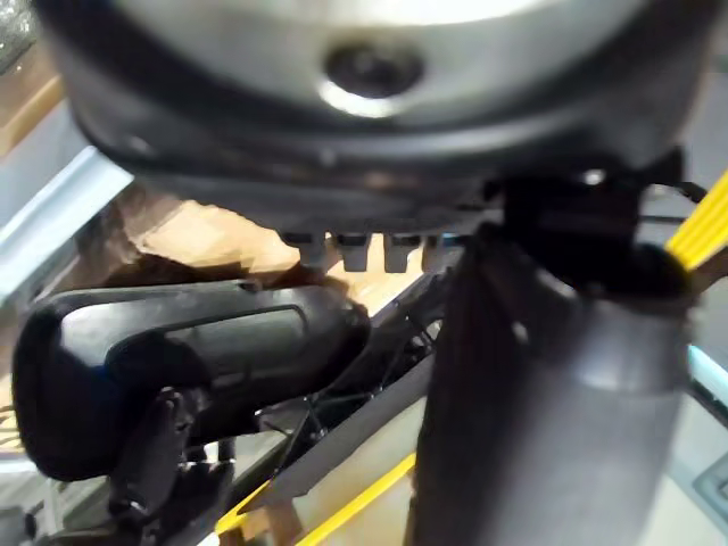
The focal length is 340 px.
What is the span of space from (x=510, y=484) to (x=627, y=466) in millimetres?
17

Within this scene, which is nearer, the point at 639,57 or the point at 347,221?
the point at 639,57

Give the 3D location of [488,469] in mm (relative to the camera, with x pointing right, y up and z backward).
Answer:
(18, -29, -57)

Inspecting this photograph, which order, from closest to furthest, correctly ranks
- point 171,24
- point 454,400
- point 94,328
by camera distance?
1. point 171,24
2. point 454,400
3. point 94,328

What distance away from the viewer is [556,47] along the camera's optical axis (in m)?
0.041

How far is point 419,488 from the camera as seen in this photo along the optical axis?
0.076 m

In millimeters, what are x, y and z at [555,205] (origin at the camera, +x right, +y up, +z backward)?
(28, 14, -53)

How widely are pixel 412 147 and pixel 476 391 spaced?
0.041 m

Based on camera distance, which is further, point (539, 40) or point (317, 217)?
point (317, 217)

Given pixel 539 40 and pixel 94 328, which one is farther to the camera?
pixel 94 328

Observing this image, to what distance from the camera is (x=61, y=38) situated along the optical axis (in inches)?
1.61

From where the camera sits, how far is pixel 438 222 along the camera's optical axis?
68 millimetres

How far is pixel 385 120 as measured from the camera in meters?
0.047

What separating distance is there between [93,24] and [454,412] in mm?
76

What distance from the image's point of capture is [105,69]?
1.73 inches

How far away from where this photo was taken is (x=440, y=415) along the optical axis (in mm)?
67

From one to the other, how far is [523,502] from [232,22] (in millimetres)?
78

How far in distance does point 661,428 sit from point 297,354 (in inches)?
11.42

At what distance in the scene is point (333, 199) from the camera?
0.060 m

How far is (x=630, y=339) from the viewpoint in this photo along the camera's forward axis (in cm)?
4.5

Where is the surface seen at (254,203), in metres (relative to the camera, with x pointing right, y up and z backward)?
(-0.023, 0.017, -0.063)

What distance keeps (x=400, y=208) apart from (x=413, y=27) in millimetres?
27

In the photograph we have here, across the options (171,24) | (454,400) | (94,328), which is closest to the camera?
(171,24)
